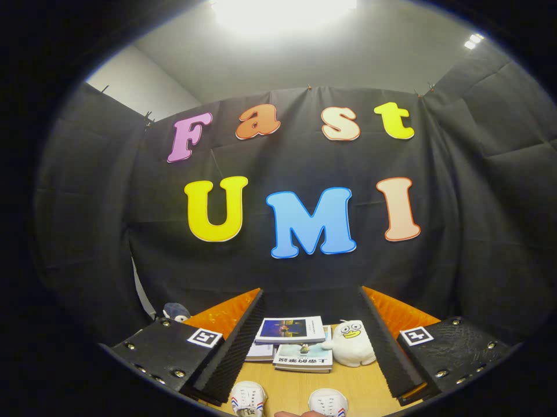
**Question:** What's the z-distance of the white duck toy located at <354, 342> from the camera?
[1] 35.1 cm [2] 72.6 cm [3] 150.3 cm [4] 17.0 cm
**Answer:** 1

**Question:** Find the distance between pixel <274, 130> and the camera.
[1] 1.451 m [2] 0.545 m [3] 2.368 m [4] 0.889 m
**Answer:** 4

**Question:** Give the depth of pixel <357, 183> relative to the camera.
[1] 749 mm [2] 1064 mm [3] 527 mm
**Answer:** 1

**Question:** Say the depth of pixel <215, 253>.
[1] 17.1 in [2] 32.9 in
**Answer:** 2

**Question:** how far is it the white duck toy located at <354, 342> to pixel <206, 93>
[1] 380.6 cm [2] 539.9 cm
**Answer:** 1

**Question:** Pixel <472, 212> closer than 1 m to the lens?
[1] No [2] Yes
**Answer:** 2

